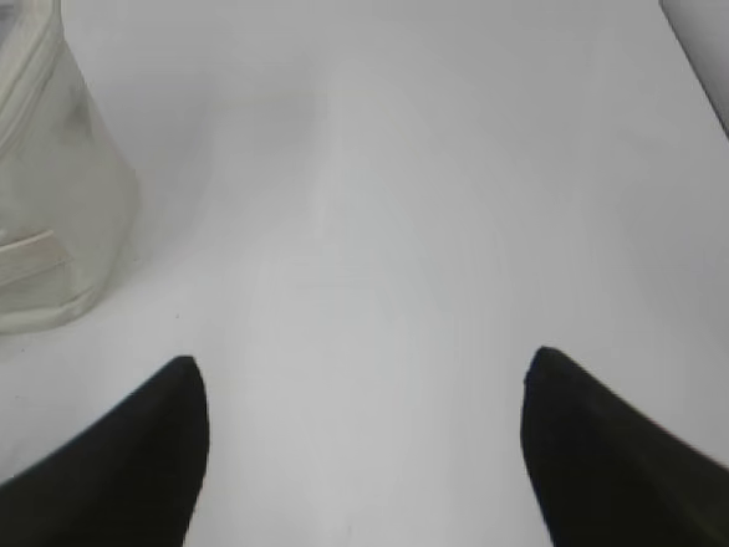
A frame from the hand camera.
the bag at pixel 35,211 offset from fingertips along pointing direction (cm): 19.7
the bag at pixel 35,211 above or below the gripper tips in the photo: above
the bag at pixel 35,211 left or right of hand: left
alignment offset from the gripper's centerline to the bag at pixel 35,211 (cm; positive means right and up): -16.2, -2.5
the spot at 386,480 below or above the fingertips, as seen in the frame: below
